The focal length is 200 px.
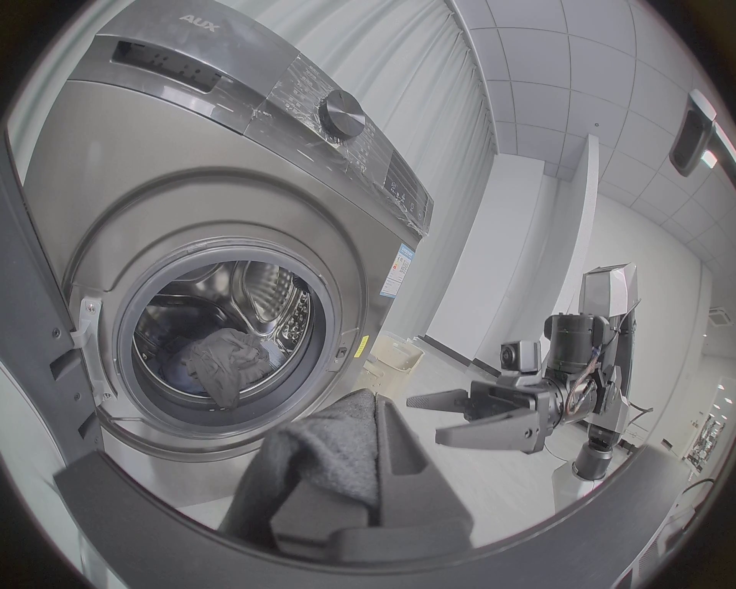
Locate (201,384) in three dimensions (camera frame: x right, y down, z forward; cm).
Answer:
(-30.0, 16.2, 27.6)

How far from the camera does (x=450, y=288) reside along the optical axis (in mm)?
2397

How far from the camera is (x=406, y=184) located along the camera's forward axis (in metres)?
0.318

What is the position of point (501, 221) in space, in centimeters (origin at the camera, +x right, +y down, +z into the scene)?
(167.7, -90.9, 213.0)

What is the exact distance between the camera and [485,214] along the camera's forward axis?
7.328 feet

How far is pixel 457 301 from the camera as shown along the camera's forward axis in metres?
2.347

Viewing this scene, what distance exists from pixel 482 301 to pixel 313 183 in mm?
2464

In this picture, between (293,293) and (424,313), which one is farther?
(424,313)

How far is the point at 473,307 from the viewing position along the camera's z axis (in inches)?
88.38

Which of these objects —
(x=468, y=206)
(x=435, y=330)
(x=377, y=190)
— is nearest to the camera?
(x=377, y=190)

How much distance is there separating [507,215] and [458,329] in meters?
1.585

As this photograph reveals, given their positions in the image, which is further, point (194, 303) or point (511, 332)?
point (511, 332)

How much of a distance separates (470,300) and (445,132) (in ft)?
5.941

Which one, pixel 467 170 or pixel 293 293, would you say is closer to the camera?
pixel 293 293

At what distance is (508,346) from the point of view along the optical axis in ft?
0.560

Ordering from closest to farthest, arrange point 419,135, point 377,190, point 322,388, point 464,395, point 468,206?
point 464,395 → point 377,190 → point 322,388 → point 419,135 → point 468,206

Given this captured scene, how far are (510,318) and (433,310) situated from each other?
38.43 inches

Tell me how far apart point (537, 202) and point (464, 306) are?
168.4 cm

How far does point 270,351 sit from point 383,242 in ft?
1.453

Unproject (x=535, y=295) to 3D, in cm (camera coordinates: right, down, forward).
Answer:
(200.6, 2.1, 195.4)

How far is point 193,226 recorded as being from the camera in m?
0.148

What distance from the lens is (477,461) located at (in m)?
0.746

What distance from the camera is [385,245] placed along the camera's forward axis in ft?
1.139
